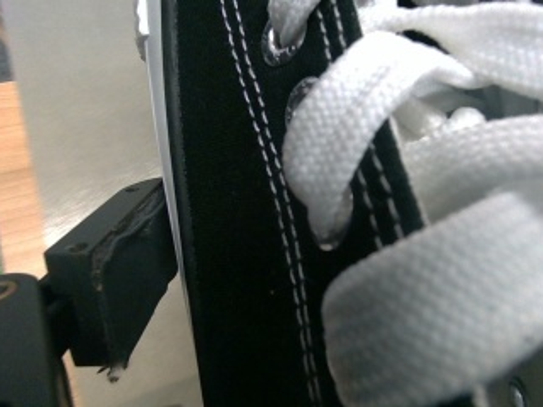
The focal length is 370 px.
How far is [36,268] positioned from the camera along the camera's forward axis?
332 mm

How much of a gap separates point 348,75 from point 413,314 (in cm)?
3.6

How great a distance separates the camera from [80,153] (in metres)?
0.17

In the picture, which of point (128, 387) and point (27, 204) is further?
point (27, 204)

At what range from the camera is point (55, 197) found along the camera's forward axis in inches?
6.31

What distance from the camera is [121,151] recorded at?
0.17m

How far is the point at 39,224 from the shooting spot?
0.34 meters

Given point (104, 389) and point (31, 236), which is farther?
point (31, 236)

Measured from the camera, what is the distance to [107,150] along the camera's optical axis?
0.549 ft

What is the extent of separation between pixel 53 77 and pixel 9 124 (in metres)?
0.23

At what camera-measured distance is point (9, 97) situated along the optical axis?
1.190 feet

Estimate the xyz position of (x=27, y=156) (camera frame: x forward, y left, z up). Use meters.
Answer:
(0.352, 0.220, 0.043)

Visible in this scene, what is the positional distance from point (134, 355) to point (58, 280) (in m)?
0.09

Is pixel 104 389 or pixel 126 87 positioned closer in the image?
pixel 104 389

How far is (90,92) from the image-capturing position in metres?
0.17

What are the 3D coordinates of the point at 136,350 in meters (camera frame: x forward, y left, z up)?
(0.150, 0.053, -0.058)
